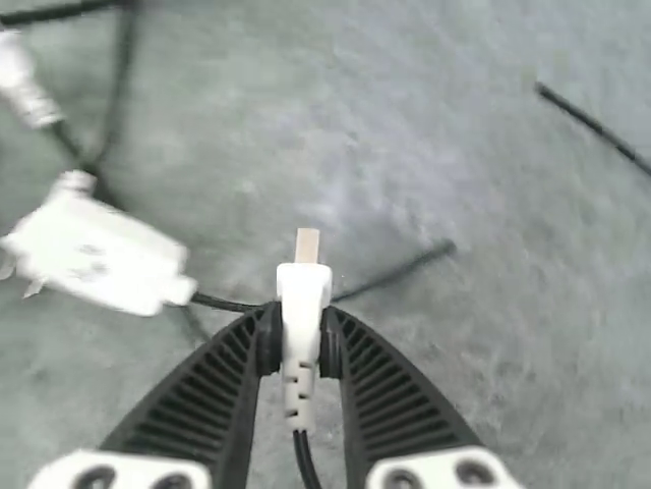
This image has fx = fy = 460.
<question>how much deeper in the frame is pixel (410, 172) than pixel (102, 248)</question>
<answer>4.5 centimetres</answer>
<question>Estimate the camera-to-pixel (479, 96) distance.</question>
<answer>23.5 centimetres</answer>
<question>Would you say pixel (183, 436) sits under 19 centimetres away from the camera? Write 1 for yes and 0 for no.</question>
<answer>1</answer>
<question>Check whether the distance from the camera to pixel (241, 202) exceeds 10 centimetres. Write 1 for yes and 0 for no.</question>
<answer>1</answer>
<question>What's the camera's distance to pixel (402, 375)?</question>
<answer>10.0 centimetres</answer>
